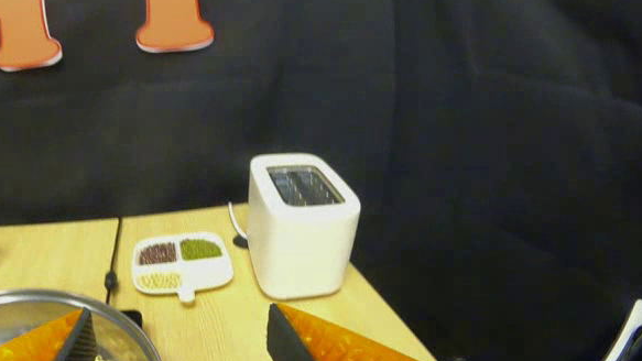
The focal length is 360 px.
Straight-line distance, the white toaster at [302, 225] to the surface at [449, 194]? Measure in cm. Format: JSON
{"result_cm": 58.3}
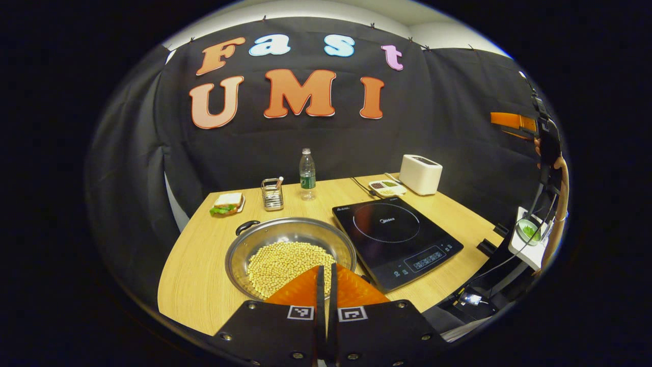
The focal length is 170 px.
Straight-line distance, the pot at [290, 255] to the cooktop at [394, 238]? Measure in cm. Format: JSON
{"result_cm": 26.5}
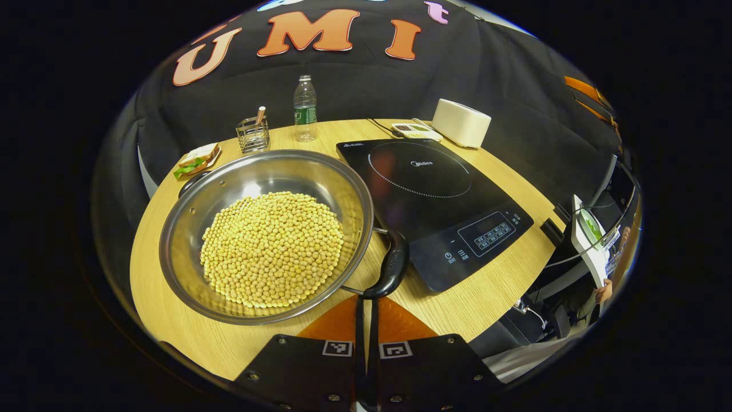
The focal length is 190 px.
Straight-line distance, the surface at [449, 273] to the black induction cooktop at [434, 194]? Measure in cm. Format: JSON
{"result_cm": 13.5}
